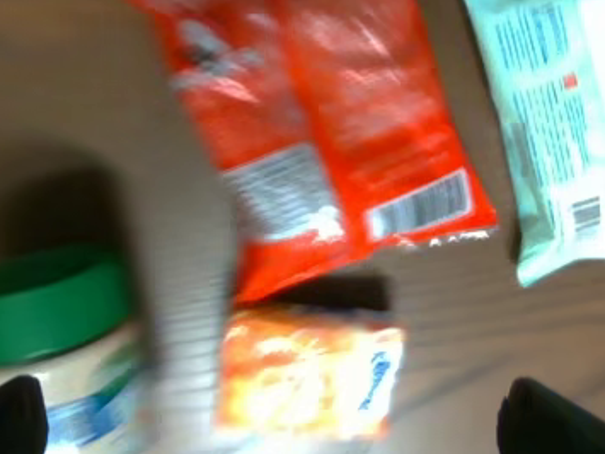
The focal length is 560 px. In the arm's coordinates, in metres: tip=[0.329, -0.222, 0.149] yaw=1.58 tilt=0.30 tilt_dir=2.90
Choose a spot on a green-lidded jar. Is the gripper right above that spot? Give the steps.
Green-lidded jar: at (43, 323)
Where the gripper would land: (240, 248)
Gap right in the picture ≈ -0.065 m
Gap up in the picture ≈ -0.016 m
Picture right, in the arm's axes = (cos(yaw), sin(yaw)) = (cos(1.58), sin(1.58)) = (-0.009, 1.000)
Picture up, in the arm's axes = (-sin(yaw), cos(yaw)) = (-1.000, -0.009)
Move = gap right · picture right + gap up · picture up = -0.065 · (-0.009, 1.000) + (-0.016) · (-1.000, -0.009) = (0.017, -0.065) m
Target = tip + move = (0.329, -0.222) + (0.017, -0.065) = (0.346, -0.287) m
Distance to move = √(0.017² + (-0.065)²) = 0.067 m
Lined up (within 0.02 m)? 0.067 ≥ 0.02, so no
